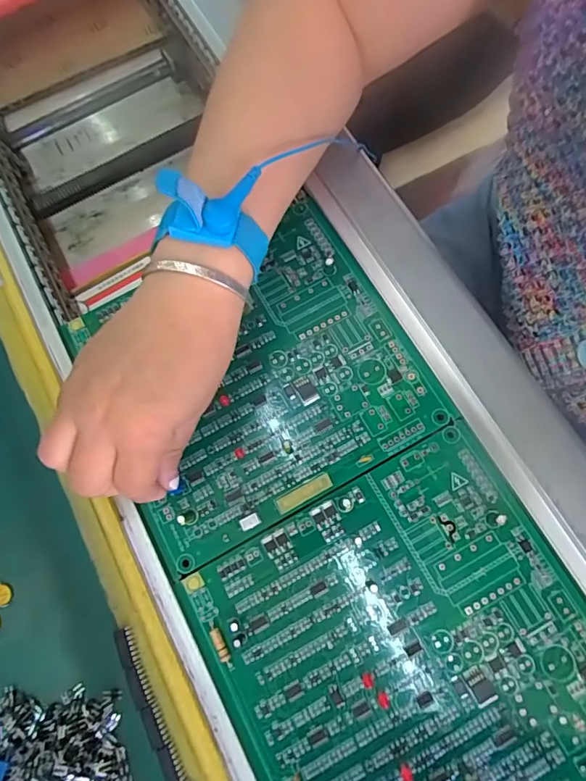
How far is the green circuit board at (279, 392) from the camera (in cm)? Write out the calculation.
Edges: (136, 510), (405, 334)
Real span ~ 20.1 cm
Span in pixels = sqrt((405 - 136)**2 + (510 - 334)**2) = 321 px
Focal length ~ 490 px
Depth = focal length * real span / span in pixels = 490 * 20.1 / 321 = 30.7 cm
